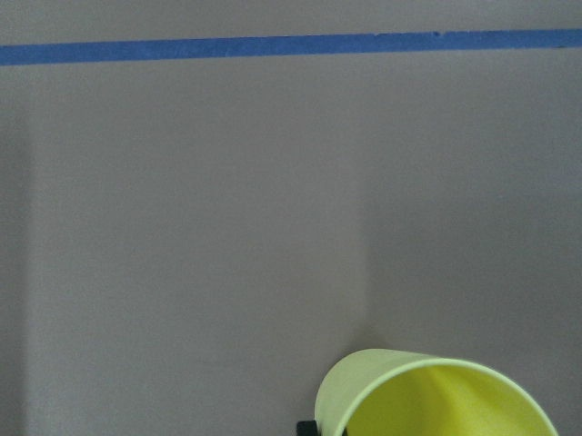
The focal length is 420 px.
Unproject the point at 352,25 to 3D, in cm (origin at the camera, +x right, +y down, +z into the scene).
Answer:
(3.1, -9.8, 21.2)

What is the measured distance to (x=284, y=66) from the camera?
0.686ft

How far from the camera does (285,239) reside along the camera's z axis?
20.5cm

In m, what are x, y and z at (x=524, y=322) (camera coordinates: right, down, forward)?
(0.116, 0.051, 0.210)

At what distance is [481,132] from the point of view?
0.21 m

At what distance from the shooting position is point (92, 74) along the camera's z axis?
0.668 ft

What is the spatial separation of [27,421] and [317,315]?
0.14 m

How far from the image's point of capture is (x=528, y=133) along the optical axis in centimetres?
21.5

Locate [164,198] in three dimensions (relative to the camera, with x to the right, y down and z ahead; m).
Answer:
(-0.061, -0.011, 0.203)

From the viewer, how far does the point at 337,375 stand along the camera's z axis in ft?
0.62

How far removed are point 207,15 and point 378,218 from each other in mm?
131

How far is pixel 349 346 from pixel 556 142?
14.8 cm

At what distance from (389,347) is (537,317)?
0.08 metres

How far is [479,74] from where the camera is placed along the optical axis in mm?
215

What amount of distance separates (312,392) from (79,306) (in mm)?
117

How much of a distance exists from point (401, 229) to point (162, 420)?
146 millimetres

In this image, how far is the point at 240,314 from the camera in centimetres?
20.2

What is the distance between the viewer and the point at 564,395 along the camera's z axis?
0.687 ft
